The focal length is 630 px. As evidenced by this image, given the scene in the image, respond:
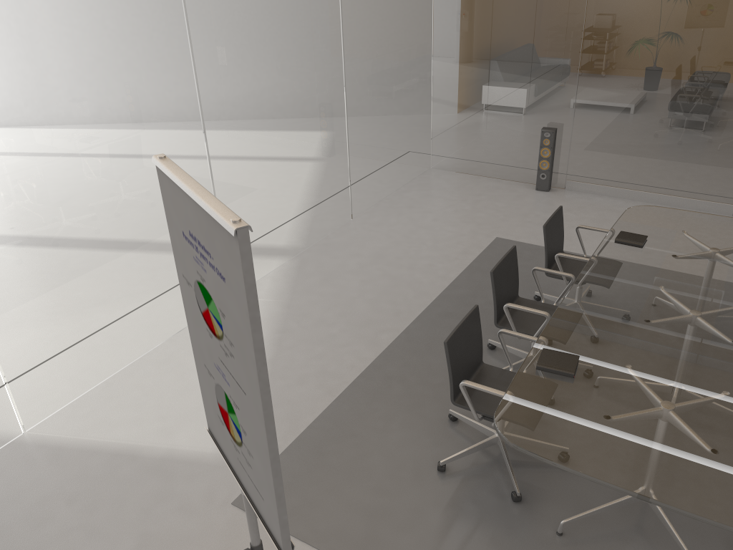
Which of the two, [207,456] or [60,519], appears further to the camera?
[207,456]

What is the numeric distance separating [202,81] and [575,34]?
403 cm

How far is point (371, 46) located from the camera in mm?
6321

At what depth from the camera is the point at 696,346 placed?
10.7 feet

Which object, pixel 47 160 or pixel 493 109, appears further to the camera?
pixel 493 109

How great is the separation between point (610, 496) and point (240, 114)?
368 cm

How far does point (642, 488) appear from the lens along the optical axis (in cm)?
245

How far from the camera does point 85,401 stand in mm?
4196

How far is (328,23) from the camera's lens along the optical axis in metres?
5.65

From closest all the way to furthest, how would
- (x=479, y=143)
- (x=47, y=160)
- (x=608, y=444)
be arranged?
(x=608, y=444)
(x=47, y=160)
(x=479, y=143)

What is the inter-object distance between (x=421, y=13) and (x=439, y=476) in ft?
17.5

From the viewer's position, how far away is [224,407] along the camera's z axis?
2.03 m

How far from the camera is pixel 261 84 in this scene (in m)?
5.08

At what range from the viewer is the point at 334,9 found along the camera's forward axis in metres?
5.67

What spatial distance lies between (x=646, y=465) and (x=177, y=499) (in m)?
2.36

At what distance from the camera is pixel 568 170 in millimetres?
7158

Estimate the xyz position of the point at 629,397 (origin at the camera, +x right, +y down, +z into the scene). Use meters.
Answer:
(1.21, 0.57, 2.92)

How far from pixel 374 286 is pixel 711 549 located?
3109mm

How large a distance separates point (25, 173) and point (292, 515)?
7.87 ft

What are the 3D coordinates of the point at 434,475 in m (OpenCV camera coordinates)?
(0.37, 1.11, 3.51)

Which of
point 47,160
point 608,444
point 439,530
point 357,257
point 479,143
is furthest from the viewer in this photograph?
point 479,143

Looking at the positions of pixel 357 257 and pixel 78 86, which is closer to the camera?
pixel 78 86

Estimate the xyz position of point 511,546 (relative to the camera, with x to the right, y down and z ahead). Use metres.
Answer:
(0.70, 1.32, 3.08)
